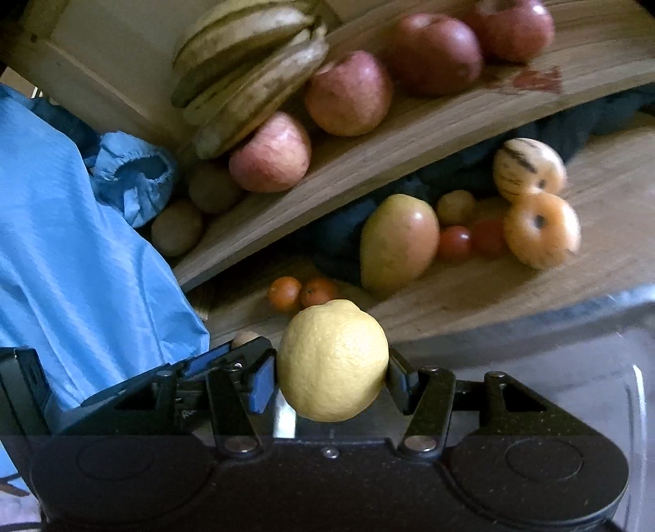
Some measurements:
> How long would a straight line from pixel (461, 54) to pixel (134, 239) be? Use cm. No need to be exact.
I get 30 centimeters.
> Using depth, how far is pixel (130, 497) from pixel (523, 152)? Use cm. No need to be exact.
About 23 centimeters apart.
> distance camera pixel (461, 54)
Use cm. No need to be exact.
Roughly 15 centimeters.
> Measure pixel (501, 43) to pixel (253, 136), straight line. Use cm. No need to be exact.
19 centimeters or so.
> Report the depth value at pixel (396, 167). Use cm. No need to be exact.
Somewhere near 19 centimeters.
